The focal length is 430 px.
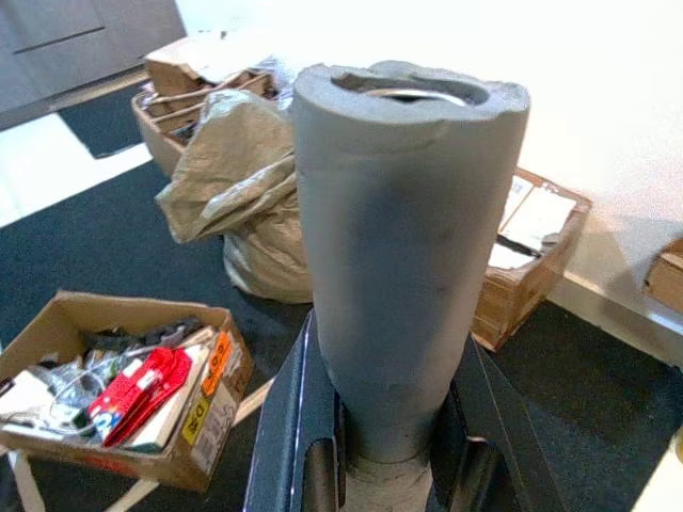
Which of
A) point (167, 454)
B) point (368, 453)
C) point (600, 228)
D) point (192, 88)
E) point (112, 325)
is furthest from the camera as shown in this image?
point (192, 88)

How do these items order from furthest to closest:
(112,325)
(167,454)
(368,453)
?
(112,325)
(167,454)
(368,453)

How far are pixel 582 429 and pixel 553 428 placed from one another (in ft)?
0.17

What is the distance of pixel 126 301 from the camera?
0.97m

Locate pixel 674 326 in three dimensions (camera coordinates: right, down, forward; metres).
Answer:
(0.644, 0.145, 0.829)

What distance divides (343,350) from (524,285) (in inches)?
31.15

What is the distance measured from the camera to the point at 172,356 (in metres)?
0.87

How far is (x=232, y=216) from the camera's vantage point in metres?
0.91

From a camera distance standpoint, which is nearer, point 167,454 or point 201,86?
point 167,454

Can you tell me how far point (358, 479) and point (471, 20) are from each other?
3.077 feet

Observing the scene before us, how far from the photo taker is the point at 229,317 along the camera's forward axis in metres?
0.92

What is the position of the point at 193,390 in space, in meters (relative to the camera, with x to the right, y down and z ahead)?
(-0.275, 0.260, 0.804)

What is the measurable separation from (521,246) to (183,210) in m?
0.71

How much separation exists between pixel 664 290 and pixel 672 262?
48 millimetres

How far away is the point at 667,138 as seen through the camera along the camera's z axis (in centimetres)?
68.8

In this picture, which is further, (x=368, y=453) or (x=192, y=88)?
(x=192, y=88)

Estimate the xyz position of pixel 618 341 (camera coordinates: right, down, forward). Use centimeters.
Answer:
(60.6, 19.7, 93.7)

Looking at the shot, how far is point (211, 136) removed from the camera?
91.0 cm

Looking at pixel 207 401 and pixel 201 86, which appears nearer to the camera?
pixel 207 401

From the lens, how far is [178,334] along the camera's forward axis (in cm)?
92.0

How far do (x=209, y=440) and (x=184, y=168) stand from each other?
0.55 m

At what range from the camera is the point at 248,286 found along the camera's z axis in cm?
111.6

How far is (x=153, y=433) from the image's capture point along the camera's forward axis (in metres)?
0.75
